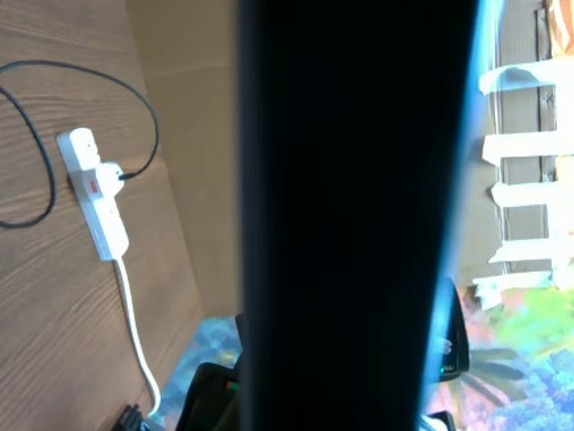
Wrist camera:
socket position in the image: column 96, row 201
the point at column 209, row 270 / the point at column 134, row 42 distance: 21.6 inches
